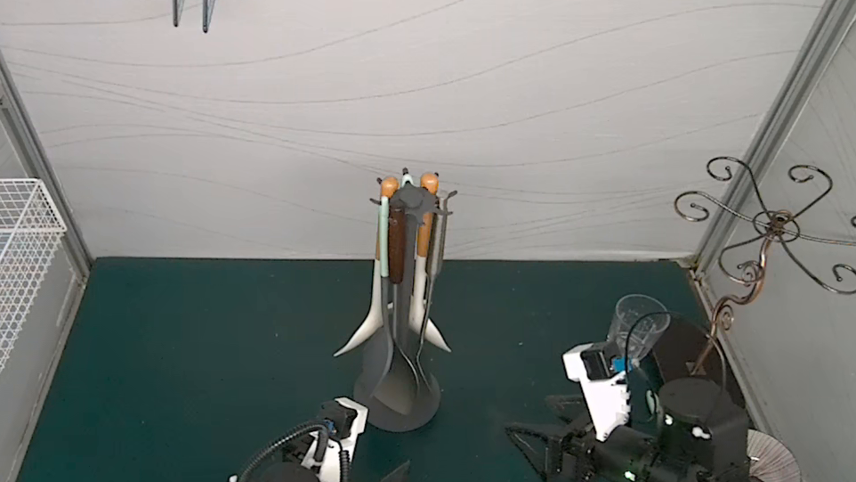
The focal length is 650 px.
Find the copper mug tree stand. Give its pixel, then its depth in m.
(753, 249), 0.863 m
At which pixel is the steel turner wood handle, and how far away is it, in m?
(404, 202), 0.737 m
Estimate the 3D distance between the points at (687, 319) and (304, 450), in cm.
67.5
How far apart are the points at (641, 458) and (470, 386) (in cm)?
45.4
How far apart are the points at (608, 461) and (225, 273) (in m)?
0.82
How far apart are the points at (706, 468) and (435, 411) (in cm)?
51.1
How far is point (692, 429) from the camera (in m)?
0.54
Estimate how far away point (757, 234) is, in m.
0.84
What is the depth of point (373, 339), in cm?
95.6
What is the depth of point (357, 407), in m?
0.65
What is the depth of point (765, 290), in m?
0.88
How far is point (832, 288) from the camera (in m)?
0.76
